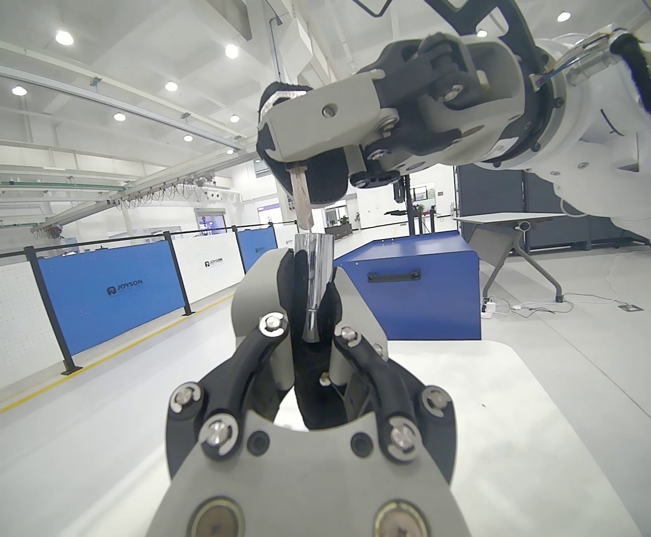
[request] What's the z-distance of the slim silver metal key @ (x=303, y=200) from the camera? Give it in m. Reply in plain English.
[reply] It's roughly 0.11 meters from the lens.
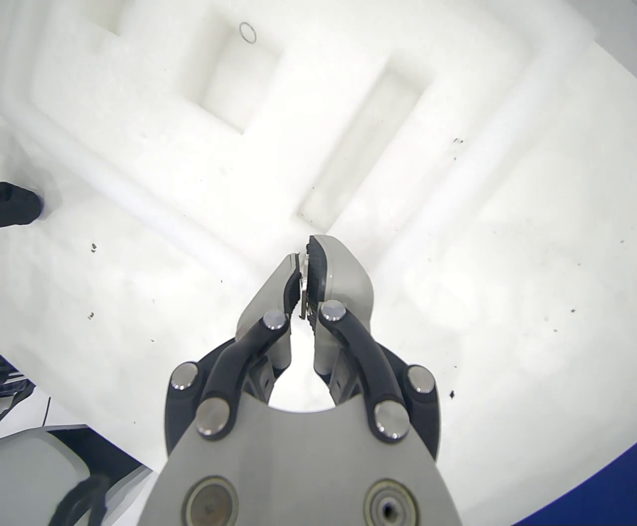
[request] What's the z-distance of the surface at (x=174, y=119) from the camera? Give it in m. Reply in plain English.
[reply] It's roughly 0.14 meters from the lens.
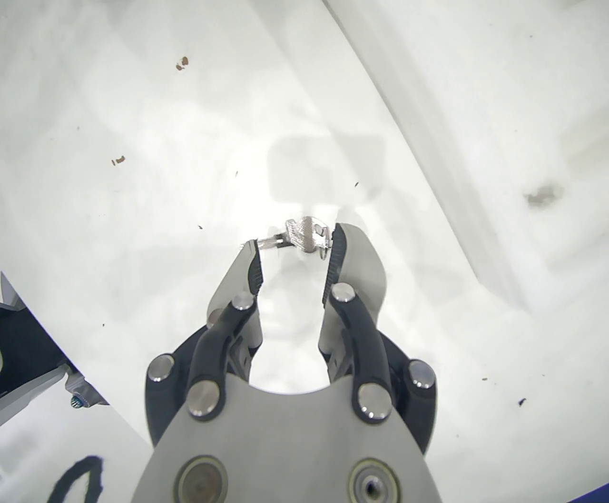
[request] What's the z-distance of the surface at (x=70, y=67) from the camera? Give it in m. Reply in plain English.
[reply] It's roughly 0.15 meters from the lens.
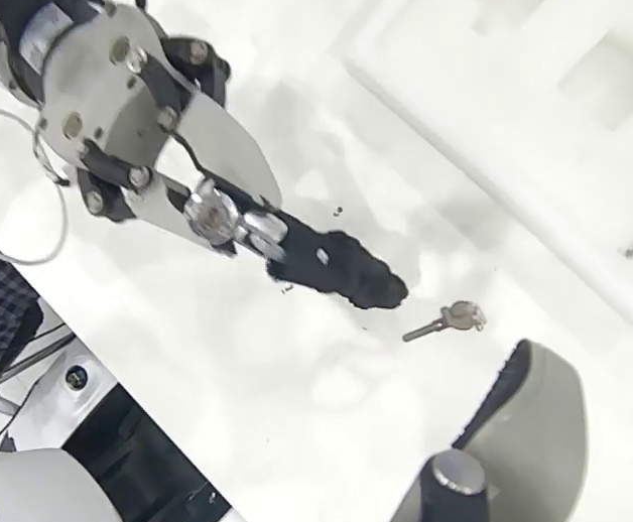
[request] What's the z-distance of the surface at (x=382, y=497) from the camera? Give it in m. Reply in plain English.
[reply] It's roughly 0.44 meters from the lens.
